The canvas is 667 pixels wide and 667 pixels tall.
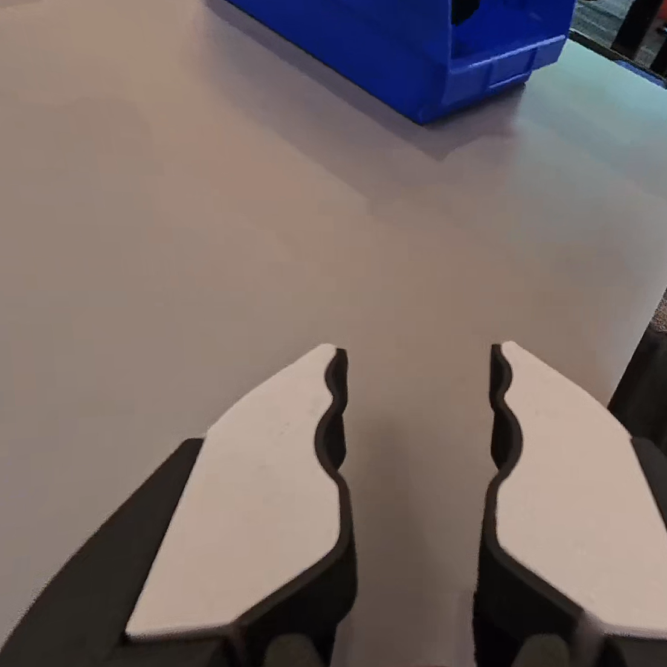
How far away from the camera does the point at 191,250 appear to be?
0.950ft

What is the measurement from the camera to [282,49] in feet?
1.531

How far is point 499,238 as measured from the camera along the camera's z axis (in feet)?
1.087

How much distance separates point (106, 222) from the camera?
29.6 cm

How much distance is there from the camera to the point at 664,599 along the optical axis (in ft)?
0.175

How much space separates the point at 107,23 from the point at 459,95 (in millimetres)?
277

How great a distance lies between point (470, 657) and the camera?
6.35 inches

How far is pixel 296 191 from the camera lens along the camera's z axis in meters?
0.336

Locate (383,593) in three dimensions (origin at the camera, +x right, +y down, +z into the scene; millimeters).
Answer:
(20, 101, 176)

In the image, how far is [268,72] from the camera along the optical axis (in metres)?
0.435

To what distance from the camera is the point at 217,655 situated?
5.9 cm

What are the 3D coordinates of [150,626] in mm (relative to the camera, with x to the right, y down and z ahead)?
(-22, 38, 63)

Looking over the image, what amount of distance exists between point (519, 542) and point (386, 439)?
156 millimetres

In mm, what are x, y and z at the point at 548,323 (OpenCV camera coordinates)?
(134, -5, 280)
